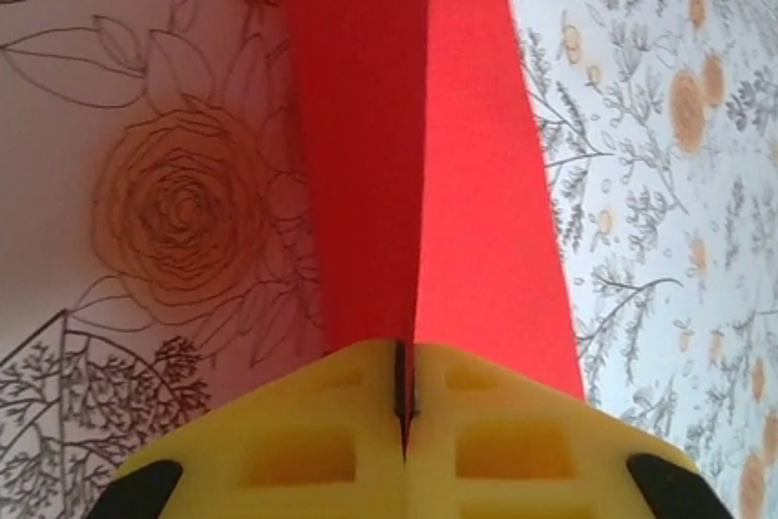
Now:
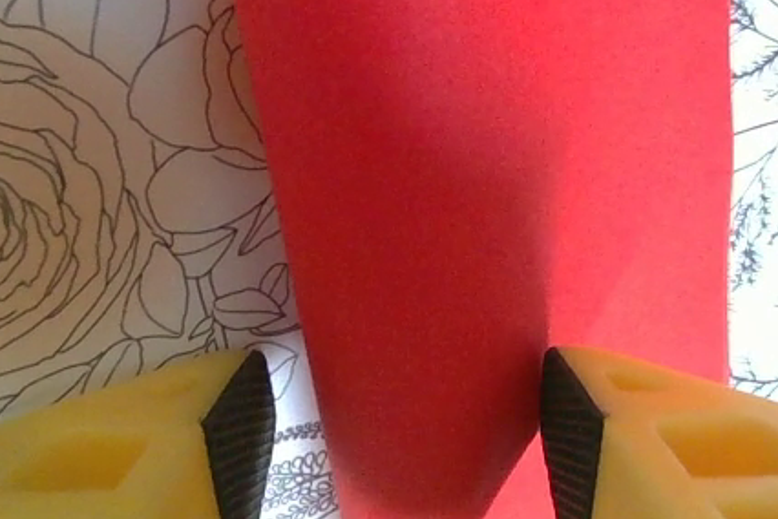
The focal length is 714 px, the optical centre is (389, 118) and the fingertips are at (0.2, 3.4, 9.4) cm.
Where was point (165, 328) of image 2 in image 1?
[275, 276]
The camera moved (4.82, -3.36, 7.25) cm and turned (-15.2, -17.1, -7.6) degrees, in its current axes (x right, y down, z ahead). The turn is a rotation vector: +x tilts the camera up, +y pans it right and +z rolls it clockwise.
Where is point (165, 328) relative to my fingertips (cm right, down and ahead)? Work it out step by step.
Same point in image 1: (275, 276)
Lens distortion: small
With the camera's turn undone = (275, 276) rotated by (15.2, 17.1, 7.6) degrees = (484, 81)
Shift in x = 484 − 165 = 319 px
Pixels from centre = 484 − 389 = 95 px
Depth = (focal length × move right − pixels from centre × move ahead) / shift = (714 × 4.82 − 95 × 7.25) / 319 = (3441.48 − 688.75) / 319 = 2752.73 / 319 = 8.6 cm
Right of the camera = (x − centre x) × depth / focal length = (165 − 389) × 8.6 / 714 = -2.7 cm
Down from the camera = (y − centre y) × depth / focal length = (328 − 118) × 8.6 / 714 = 2.5 cm
Offset = (right, down, depth) − fingertips = (-2.7, 2.5, 8.6) − (0.2, 3.4, 9.4) = (-2.9, -0.9, -0.8) cm
Is that point where the fingertips would close? maybe
